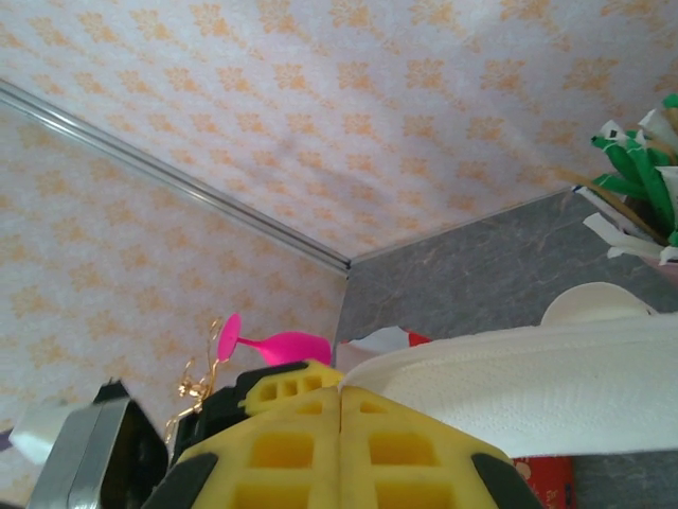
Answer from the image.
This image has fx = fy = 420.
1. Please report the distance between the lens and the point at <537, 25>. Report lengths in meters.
Roughly 0.436 meters from the viewpoint.
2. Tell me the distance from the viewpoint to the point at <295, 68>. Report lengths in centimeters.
It's 56.7 centimeters away.
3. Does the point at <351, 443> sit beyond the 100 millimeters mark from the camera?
No.
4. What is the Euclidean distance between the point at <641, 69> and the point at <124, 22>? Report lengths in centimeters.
64.7 centimeters or so.
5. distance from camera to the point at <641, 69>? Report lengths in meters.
Its depth is about 0.450 meters.
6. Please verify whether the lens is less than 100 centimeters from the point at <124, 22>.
Yes.
